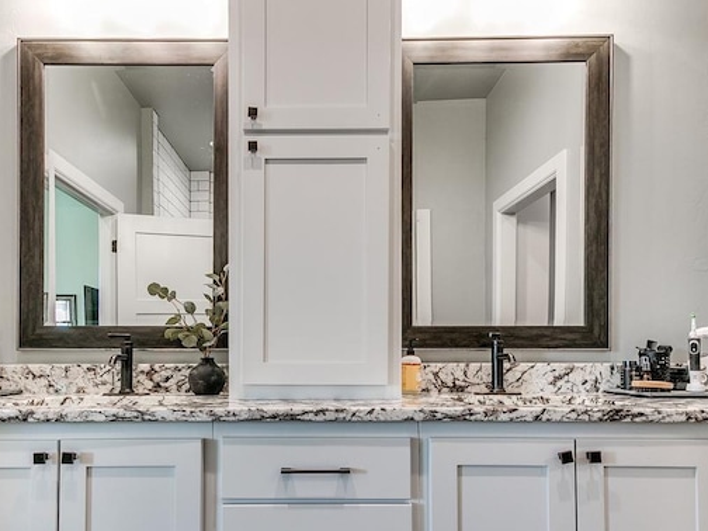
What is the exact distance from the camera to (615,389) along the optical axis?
7.04 ft

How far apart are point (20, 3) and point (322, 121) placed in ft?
3.90

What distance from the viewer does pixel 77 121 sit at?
2.21m

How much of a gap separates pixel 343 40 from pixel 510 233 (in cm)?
84

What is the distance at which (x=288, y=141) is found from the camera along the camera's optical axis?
1.86 meters

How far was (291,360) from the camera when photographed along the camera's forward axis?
183 centimetres

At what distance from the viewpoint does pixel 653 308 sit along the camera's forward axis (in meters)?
2.27

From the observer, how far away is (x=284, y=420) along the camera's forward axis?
5.52 feet

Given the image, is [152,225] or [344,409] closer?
[344,409]

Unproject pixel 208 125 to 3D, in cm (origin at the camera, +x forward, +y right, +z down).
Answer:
(223, -49, -47)

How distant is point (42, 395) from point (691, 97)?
234 centimetres

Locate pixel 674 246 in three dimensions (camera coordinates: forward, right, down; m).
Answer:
(2.28, 1.06, -0.06)

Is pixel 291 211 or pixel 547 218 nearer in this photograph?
pixel 291 211

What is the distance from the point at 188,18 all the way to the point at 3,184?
0.83m

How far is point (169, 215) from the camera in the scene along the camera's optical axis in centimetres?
220

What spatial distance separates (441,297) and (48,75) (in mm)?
1502

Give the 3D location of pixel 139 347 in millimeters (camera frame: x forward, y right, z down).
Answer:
(2185, -705, 270)

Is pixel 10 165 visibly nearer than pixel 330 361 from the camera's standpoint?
No

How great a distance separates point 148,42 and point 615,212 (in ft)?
5.42

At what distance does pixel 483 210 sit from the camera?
2238mm

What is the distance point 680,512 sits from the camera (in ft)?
5.60
